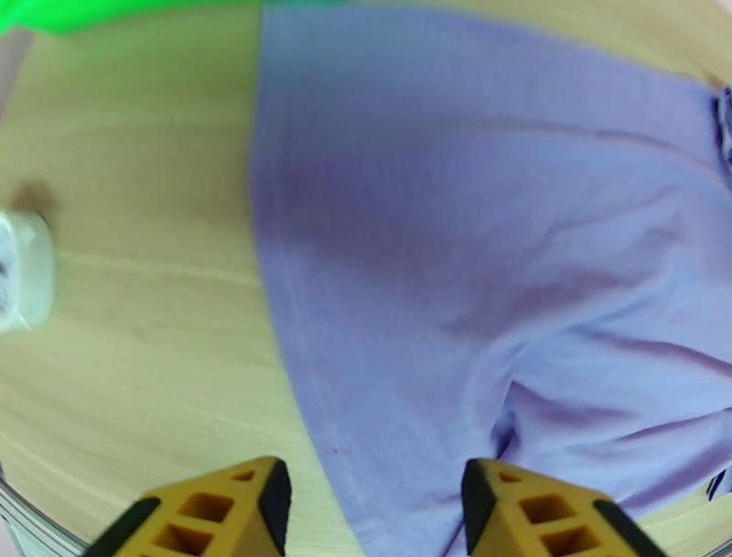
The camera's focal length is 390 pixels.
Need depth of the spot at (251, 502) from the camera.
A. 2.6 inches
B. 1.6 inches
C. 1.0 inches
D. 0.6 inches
A.
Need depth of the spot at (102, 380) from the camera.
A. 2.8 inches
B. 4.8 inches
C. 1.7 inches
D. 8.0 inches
D.
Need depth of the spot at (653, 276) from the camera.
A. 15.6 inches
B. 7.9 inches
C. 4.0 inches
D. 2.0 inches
B.
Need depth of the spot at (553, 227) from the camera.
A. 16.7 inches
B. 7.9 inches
B.
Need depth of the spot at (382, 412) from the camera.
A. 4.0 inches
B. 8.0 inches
B.
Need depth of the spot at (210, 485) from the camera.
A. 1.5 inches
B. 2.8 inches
B.
